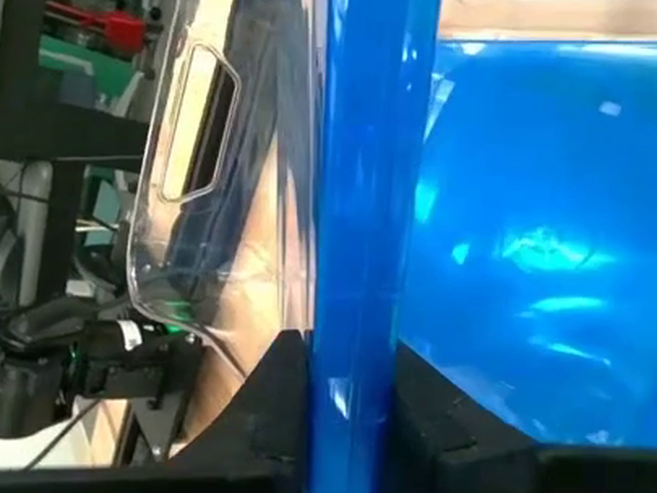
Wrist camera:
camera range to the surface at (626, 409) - 0.171 m
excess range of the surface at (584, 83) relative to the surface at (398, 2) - 0.112 m
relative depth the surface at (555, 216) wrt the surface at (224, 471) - 0.149 m
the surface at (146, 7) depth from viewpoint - 3.129 m
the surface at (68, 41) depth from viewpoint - 2.965 m
